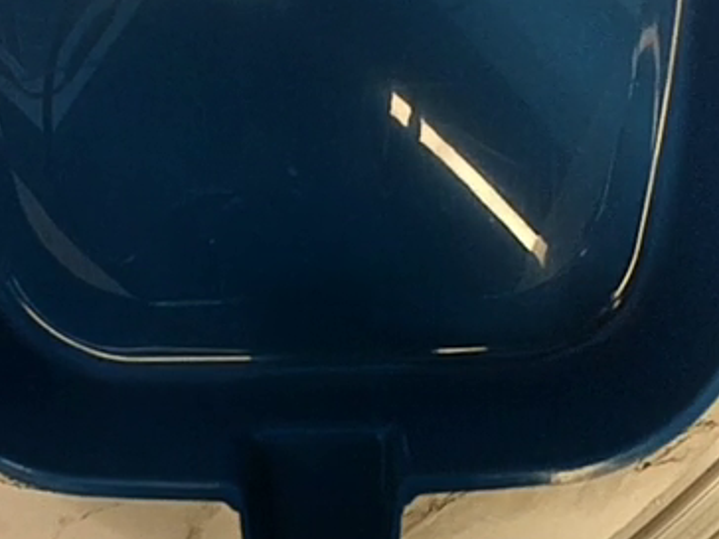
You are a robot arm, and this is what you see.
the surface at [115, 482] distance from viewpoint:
7.3 cm
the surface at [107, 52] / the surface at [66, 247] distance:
2.9 cm
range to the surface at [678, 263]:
9.1 cm
